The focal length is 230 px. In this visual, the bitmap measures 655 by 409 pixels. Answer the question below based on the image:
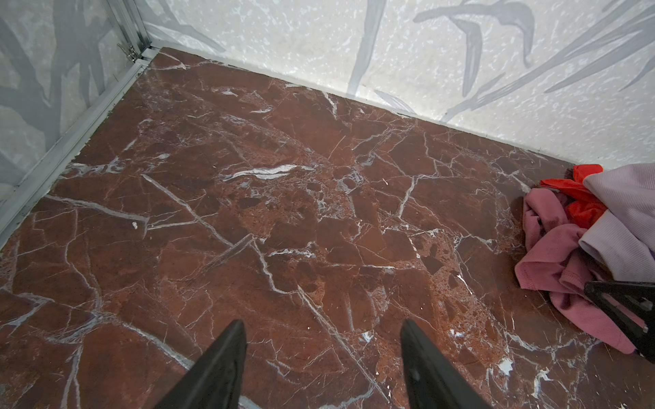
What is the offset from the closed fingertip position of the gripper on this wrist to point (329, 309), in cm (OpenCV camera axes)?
(0.4, 6.0, 16.4)

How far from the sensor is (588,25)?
0.333 metres

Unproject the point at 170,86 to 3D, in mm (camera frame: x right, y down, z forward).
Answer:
(-238, -168, 350)

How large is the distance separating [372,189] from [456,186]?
0.502 feet

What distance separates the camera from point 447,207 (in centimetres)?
36.0

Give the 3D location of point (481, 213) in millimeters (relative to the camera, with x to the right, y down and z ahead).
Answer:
(250, 15, 370)

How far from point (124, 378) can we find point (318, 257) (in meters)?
0.202

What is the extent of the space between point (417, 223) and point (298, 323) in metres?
0.207

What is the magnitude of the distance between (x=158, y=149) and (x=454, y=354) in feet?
1.427

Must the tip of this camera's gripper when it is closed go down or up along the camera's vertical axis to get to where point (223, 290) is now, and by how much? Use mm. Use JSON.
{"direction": "down", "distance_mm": 36}

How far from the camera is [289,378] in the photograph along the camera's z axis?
0.222 m

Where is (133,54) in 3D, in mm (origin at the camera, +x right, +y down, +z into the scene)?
(-338, -246, 402)

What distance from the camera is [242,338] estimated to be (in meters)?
0.092

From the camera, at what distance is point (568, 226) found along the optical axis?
1.057 feet

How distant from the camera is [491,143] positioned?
45.5 centimetres

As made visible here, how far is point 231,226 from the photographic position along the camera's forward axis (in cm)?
27.6

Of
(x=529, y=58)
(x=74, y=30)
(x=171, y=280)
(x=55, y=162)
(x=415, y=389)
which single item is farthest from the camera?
(x=529, y=58)

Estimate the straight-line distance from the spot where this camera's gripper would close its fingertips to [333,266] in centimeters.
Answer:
18.8

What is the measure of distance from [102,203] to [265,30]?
13.22 inches

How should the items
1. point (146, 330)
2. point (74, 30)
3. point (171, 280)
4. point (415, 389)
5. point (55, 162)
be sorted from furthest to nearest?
point (74, 30) → point (55, 162) → point (171, 280) → point (146, 330) → point (415, 389)

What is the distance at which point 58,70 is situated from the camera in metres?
0.311

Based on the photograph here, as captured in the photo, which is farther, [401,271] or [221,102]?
[221,102]

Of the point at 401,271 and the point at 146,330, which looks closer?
the point at 146,330

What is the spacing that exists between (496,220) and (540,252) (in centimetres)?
6.9

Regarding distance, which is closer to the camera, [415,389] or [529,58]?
[415,389]

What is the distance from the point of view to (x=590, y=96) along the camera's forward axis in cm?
41.1

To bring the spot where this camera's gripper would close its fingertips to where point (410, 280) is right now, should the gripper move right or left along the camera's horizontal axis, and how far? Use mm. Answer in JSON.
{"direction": "right", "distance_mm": 109}
